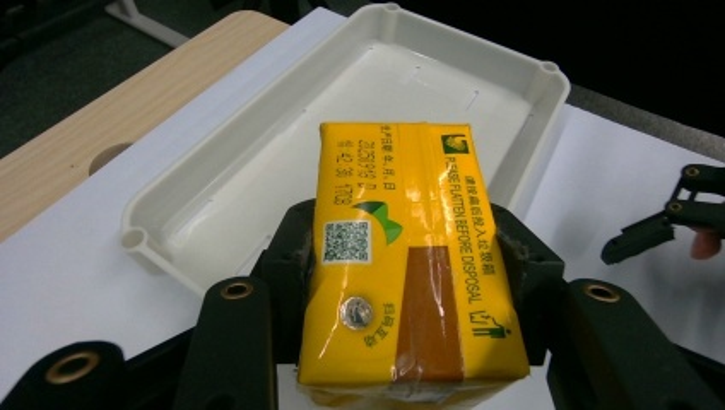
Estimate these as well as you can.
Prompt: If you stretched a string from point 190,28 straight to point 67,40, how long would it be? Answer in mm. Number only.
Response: 489

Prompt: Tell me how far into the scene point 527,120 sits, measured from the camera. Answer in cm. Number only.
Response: 33.1

